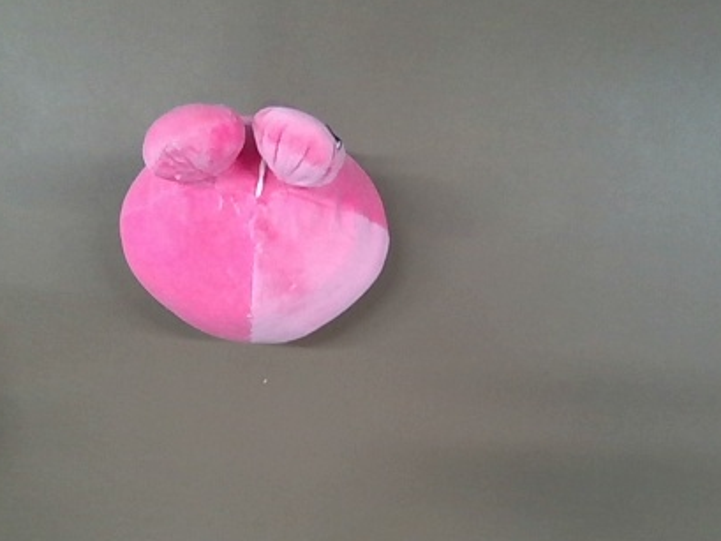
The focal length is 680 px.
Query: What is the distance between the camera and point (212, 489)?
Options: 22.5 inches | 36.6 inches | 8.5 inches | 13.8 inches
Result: 22.5 inches
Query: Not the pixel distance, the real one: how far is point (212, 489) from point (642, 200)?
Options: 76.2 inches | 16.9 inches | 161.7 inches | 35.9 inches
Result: 16.9 inches
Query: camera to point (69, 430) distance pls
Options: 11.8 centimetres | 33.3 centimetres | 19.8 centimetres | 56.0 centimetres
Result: 56.0 centimetres
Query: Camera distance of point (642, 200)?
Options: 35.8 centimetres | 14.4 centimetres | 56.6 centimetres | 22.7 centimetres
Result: 56.6 centimetres
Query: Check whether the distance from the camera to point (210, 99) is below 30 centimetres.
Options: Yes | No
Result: No
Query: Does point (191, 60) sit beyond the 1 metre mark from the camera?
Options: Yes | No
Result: No
